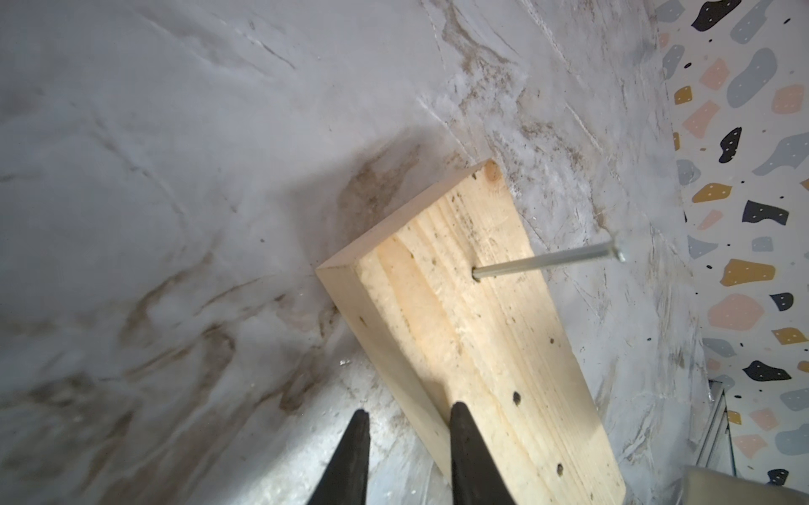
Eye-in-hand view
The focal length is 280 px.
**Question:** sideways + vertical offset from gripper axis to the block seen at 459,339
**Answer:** Right: 0.021 m, up: 0.020 m

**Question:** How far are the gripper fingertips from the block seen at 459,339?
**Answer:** Approx. 0.033 m

